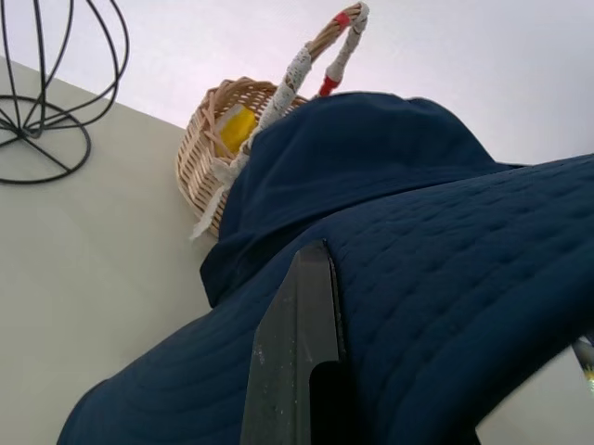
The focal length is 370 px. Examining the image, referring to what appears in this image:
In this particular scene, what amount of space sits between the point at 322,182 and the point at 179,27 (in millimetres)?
481

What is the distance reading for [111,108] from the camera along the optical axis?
0.43m

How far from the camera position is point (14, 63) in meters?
0.41

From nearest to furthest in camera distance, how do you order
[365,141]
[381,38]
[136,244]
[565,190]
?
[565,190] < [365,141] < [136,244] < [381,38]

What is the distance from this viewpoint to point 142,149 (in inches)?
16.32

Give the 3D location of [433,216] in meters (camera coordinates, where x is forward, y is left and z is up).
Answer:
(0.079, -0.030, 0.002)

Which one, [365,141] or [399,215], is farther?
[365,141]

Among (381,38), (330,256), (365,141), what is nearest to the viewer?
(330,256)

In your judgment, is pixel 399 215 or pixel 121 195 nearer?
pixel 399 215

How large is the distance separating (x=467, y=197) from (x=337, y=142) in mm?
93

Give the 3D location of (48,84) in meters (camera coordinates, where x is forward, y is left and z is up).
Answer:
(0.409, 0.282, 0.159)

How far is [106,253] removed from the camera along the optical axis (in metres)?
0.32

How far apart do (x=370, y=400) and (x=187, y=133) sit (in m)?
0.41

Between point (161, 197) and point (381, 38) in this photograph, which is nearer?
point (161, 197)

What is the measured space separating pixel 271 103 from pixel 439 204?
0.26m

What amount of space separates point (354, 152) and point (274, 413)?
12.7cm

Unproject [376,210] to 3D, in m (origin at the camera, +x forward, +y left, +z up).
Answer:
(0.098, -0.021, 0.004)

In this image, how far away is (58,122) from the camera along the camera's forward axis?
1.259ft

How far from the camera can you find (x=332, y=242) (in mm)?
100

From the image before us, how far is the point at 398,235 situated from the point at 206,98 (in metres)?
0.37

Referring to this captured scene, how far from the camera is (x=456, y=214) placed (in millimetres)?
76

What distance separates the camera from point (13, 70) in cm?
39.7

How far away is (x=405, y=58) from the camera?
57.4 centimetres
